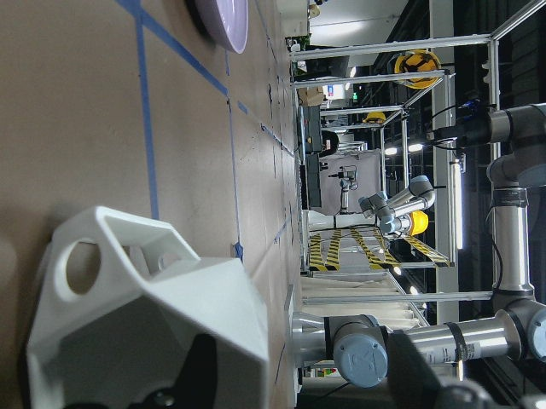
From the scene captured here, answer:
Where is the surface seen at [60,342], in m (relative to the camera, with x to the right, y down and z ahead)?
(-0.073, 0.046, 0.132)

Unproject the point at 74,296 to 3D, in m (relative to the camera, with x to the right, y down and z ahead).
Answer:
(-0.066, 0.030, 0.129)

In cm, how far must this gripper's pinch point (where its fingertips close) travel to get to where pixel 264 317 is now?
3.7

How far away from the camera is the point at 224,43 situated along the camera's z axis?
1.176 feet

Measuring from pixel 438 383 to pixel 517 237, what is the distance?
1.06 m

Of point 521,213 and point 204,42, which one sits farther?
point 521,213

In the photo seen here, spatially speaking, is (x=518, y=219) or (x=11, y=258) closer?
(x=11, y=258)

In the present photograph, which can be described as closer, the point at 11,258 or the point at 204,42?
the point at 11,258

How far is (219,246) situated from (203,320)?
0.864 ft

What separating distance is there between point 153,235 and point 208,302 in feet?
0.23

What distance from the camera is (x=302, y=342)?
103.0cm

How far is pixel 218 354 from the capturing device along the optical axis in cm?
12.5

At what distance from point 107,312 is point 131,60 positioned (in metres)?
0.15

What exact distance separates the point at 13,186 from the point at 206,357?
8.3 cm

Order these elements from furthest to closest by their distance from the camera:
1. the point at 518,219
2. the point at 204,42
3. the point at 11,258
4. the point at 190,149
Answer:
the point at 518,219 > the point at 204,42 > the point at 190,149 > the point at 11,258

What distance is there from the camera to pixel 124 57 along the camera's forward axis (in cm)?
20.7

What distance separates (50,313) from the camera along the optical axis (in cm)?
12.5

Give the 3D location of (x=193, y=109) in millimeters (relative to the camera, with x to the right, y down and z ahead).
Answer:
(-68, -77, 321)

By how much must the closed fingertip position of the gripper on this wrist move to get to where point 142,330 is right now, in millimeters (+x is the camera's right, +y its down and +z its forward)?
(-76, 2, 28)

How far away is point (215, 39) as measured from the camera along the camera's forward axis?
0.36 meters

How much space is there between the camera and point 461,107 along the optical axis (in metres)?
0.94

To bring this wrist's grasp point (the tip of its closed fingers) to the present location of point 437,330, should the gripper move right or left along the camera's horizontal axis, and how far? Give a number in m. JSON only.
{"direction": "right", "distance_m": 0.366}

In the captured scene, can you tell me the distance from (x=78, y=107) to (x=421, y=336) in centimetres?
93.3

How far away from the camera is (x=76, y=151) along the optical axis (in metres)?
0.16

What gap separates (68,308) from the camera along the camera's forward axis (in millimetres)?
124

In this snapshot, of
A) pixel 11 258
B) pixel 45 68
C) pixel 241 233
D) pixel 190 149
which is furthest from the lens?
pixel 241 233

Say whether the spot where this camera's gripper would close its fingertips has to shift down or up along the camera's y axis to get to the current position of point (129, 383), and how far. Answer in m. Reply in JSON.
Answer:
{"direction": "down", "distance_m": 0.025}
